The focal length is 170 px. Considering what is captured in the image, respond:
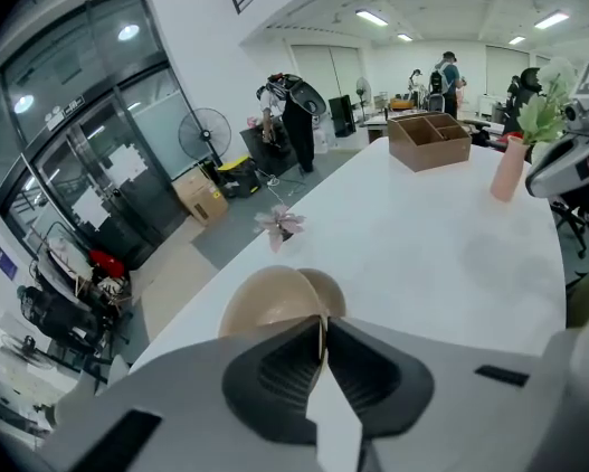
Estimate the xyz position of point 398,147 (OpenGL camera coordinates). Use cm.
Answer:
(29.2, 26.1, -39.7)

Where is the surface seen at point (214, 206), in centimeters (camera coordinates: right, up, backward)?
(-114.5, 41.4, -232.2)

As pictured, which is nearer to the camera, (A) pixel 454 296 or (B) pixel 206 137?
(A) pixel 454 296

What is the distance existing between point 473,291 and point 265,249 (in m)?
0.374

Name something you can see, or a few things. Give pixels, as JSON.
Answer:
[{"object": "held bowl", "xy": [271, 300]}]

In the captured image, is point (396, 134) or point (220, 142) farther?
point (220, 142)

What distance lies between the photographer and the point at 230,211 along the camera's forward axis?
94.01 inches

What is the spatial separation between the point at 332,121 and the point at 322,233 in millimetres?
4548

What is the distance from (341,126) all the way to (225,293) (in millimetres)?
4793

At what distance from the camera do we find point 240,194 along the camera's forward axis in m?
2.509

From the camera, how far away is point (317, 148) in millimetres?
2989

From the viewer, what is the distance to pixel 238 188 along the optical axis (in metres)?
2.435

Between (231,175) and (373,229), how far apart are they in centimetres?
230.0

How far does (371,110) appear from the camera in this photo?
464.5cm

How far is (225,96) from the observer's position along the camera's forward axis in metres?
2.313

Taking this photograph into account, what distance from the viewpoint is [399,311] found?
18.2 cm

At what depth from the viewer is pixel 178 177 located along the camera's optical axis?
257.1 centimetres

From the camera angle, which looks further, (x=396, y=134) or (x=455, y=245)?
(x=396, y=134)
